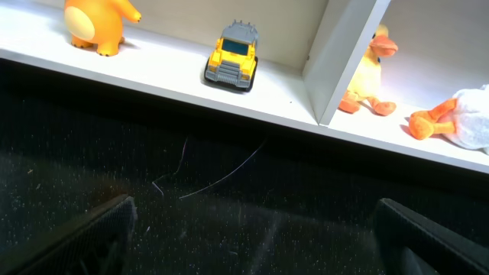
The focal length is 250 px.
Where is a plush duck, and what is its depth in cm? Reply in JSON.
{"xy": [364, 86], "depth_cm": 34.2}
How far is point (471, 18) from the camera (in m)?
0.353
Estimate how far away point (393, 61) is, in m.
0.387
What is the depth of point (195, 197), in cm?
28.8
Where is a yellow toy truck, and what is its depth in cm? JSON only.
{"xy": [233, 59], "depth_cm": 29.4}
